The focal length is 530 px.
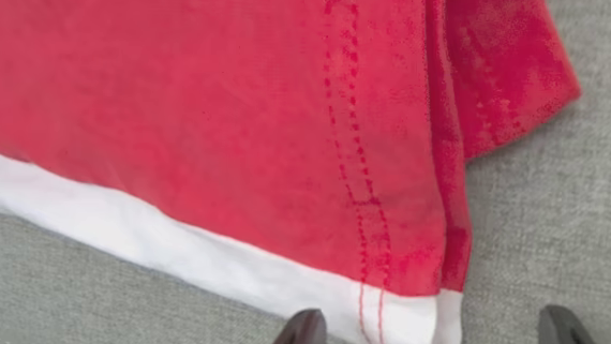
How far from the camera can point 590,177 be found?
0.100m

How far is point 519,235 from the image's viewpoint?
0.108m

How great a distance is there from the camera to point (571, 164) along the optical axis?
103mm

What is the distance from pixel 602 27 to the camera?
100 mm

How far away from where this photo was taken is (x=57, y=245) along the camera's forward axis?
0.193 meters

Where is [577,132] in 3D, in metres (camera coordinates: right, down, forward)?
(0.055, -0.009, 0.103)

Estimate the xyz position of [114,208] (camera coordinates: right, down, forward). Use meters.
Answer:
(-0.050, 0.010, 0.154)

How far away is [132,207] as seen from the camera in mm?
150

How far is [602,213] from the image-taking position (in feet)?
0.322

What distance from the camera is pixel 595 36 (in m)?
0.101

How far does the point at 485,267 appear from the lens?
111 millimetres
